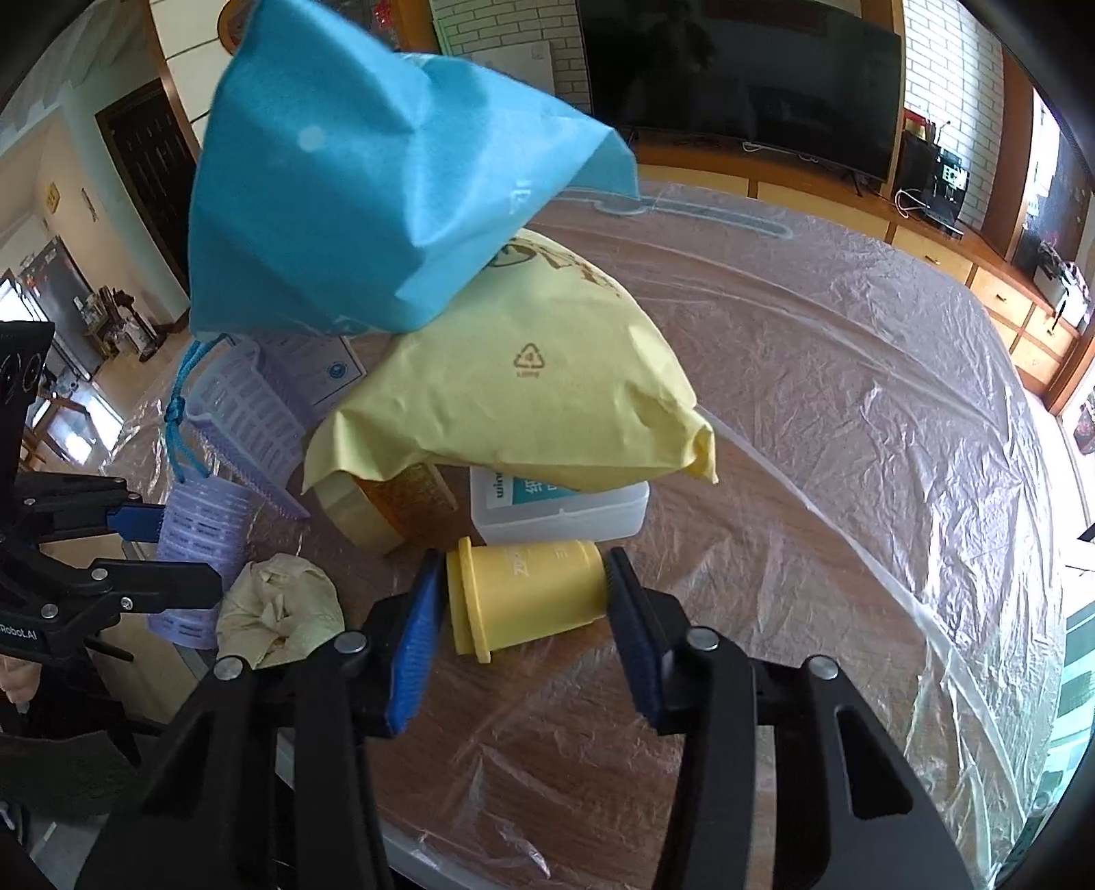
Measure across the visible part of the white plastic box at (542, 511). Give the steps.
Physical size ≈ 4.9 cm
Edges: (470, 505), (643, 520)
Size in pixels = √((643 - 470)² + (520 - 505)²) = 174 px
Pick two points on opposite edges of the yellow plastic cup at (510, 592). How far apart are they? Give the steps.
Physical size ≈ 4.1 cm
Edges: (448, 606), (605, 572)
Size in pixels = √((605 - 448)² + (606 - 572)²) = 161 px
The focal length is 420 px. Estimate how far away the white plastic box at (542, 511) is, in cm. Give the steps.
Distance from the camera = focal length × physical size / size in pixels = 420 × 4.9 / 174 = 11.8 cm
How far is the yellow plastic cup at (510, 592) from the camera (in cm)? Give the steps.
Distance from the camera = focal length × physical size / size in pixels = 420 × 4.1 / 161 = 10.7 cm
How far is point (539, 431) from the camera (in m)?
0.078
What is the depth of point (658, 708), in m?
0.063
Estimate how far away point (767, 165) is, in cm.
106.6
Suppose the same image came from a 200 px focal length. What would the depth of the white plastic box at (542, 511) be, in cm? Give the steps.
Distance from the camera = focal length × physical size / size in pixels = 200 × 4.9 / 174 = 5.6 cm
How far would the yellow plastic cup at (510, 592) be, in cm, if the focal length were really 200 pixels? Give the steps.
Distance from the camera = focal length × physical size / size in pixels = 200 × 4.1 / 161 = 5.1 cm
